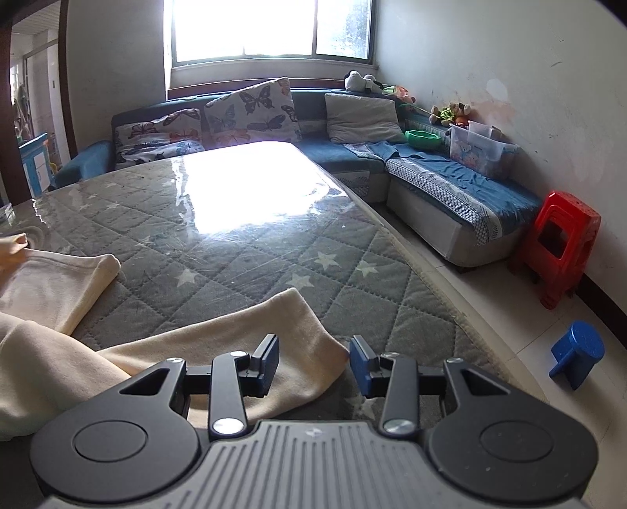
estimated depth of the surface at (85,160):
3.7 ft
farther from camera (the surface at (357,44) vs the surface at (528,209)):
the surface at (357,44)
the surface at (232,82)/the surface at (486,161) closer to camera:
the surface at (486,161)
Distance (the surface at (486,161), the surface at (127,124)):
7.7 ft
which farther the surface at (358,238) or the surface at (127,124):
the surface at (127,124)
measured distance the surface at (357,44) to the surface at (528,209):
8.4 ft
